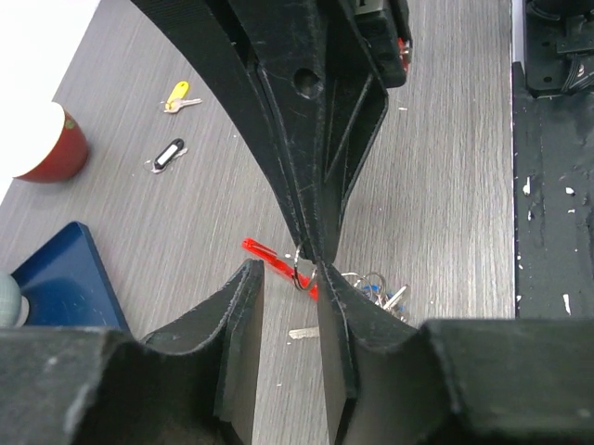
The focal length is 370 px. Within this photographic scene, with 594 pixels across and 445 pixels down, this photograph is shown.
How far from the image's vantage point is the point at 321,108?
4.51 inches

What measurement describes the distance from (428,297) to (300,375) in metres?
0.123

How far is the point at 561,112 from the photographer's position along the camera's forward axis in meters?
0.303

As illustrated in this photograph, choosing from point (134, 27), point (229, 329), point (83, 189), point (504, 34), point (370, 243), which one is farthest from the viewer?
point (134, 27)

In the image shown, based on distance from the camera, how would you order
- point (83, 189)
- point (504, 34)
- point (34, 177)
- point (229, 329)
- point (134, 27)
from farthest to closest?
1. point (134, 27)
2. point (83, 189)
3. point (34, 177)
4. point (504, 34)
5. point (229, 329)

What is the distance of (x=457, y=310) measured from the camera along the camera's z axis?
277mm

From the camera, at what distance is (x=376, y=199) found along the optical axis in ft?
1.100

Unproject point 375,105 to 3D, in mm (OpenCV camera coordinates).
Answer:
(34, -52, 159)

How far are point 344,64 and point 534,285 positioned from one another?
0.228 m

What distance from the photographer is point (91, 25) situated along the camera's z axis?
2.232ft

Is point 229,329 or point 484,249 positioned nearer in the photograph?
point 229,329

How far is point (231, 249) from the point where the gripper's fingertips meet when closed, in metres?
0.233

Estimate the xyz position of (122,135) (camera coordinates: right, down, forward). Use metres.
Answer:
(-0.248, -0.126, 0.513)

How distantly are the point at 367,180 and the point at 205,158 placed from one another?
0.657 feet

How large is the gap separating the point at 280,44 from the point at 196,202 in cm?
33.3

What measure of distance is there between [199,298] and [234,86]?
285 mm

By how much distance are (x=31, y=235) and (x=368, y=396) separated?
0.591m

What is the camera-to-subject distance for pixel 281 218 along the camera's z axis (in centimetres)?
36.5

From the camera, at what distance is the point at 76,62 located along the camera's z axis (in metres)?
0.647

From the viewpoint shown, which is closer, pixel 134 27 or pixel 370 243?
pixel 370 243

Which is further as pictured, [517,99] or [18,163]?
[18,163]

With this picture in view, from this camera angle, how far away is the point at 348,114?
14.3 cm

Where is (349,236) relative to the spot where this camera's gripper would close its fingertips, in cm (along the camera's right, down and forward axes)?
(5.0, -0.7, 18.2)

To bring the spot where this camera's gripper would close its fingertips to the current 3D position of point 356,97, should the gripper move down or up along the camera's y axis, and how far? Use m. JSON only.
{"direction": "up", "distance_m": 0.068}

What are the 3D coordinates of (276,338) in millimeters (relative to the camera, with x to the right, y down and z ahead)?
(-19, 101, 320)

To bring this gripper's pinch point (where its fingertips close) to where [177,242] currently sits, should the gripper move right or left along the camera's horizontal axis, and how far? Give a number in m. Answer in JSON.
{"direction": "left", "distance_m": 0.130}

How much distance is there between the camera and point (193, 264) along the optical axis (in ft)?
1.259
